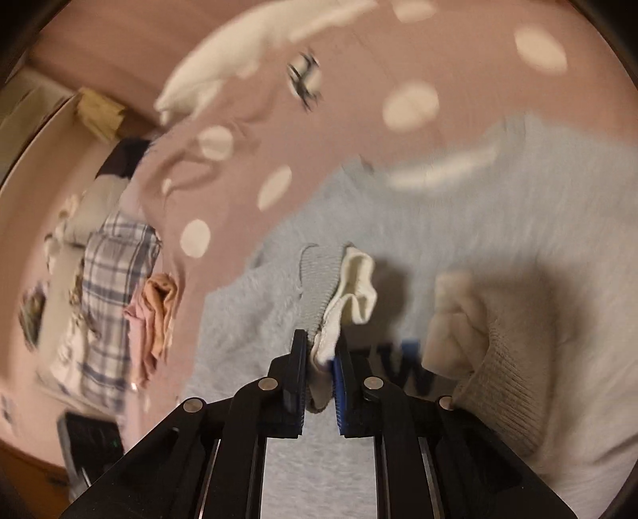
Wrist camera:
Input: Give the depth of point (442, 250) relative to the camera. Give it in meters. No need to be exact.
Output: 0.14 meters
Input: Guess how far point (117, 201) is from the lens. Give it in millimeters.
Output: 775 millimeters
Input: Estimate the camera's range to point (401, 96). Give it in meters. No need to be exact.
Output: 0.21 meters
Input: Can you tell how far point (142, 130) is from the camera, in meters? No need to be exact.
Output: 0.98 meters
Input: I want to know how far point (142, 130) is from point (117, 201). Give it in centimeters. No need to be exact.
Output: 59 centimeters
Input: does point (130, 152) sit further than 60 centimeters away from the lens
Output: Yes
